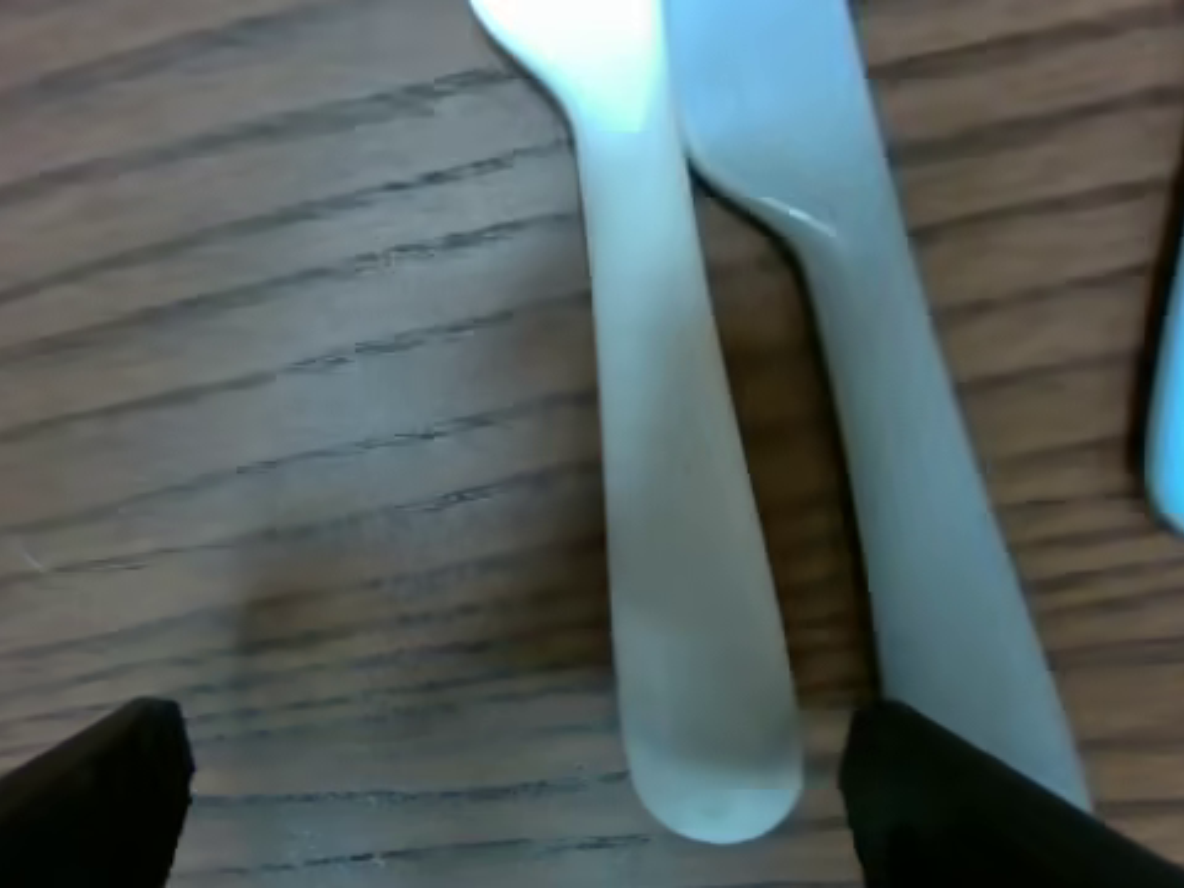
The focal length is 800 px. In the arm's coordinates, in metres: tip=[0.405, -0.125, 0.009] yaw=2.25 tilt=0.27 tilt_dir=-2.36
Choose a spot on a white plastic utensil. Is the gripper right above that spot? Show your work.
White plastic utensil: at (714, 741)
Where the gripper would land: (508, 679)
Error right in the picture ≈ 0.028 m
Error up in the picture ≈ -0.008 m
Picture right, in the arm's axes = (cos(yaw), sin(yaw)) = (cos(2.25), sin(2.25)) = (-0.628, 0.778)
Picture up, in the arm's axes = (-sin(yaw), cos(yaw)) = (-0.778, -0.628)
Move = error right × picture right + error up × picture up = 0.028 × (-0.628, 0.778) + (-0.008) × (-0.778, -0.628) = (-0.011, 0.027) m
New position = tip + move = (0.405, -0.125) + (-0.011, 0.027) = (0.394, -0.098) m
Distance to move = √((-0.011)² + 0.027²) = 0.029 m
Lined up (within 0.02 m)? 0.029 ≥ 0.02, so no
